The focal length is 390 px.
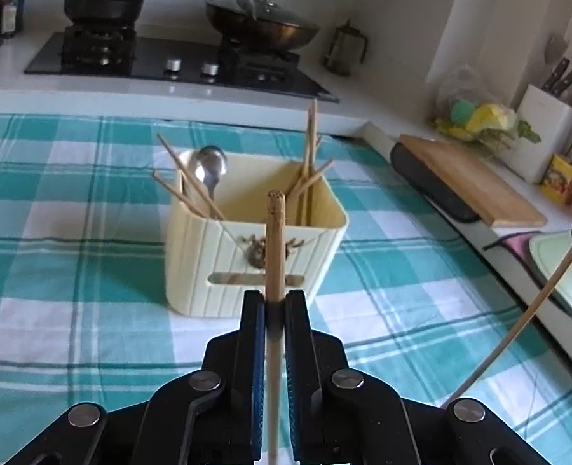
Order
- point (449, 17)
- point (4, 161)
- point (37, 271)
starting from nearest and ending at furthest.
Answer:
1. point (37, 271)
2. point (4, 161)
3. point (449, 17)

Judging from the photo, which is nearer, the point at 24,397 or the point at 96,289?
the point at 24,397

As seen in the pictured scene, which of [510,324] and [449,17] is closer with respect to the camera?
[510,324]

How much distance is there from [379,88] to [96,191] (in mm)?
980

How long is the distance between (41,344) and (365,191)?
1.937 feet

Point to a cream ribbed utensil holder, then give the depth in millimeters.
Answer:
(255, 252), 348 millimeters

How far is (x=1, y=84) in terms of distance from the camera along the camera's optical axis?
56.1 cm

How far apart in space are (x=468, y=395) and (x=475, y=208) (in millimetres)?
358

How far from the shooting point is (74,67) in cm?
70.2

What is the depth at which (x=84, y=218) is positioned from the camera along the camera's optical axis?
44.9cm

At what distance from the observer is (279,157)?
737 mm

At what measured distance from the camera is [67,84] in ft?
2.053

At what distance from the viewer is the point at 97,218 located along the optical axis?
1.499ft

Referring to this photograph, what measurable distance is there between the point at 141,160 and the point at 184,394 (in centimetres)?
57.9

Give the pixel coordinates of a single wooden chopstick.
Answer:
(274, 327)

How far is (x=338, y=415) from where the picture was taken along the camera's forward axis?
0.255ft

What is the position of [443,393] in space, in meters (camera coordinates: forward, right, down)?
(0.389, 0.176, 0.182)

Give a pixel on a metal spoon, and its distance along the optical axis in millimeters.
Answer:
[210, 166], 413 millimeters

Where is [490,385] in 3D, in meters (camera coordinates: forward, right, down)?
(0.410, 0.251, 0.192)

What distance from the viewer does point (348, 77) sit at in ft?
4.244
